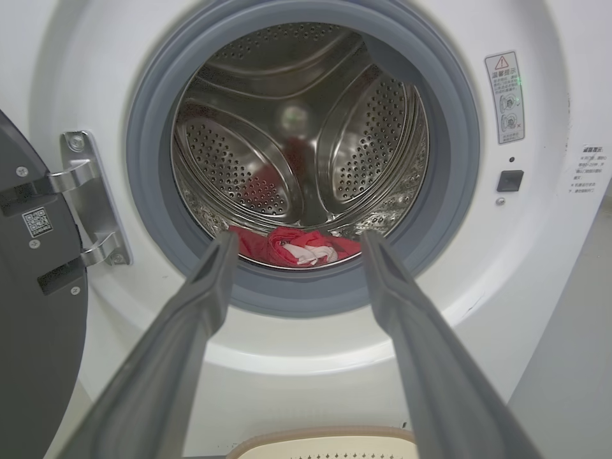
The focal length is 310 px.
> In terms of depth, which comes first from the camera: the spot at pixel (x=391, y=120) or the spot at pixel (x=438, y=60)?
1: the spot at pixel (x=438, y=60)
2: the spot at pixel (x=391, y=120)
1
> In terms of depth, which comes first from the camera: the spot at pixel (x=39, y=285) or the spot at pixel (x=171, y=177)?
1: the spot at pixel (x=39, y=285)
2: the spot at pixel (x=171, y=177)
1
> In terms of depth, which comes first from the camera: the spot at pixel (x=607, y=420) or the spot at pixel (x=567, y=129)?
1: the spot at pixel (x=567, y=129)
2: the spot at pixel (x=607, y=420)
1
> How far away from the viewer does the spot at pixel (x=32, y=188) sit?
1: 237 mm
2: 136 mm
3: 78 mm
1
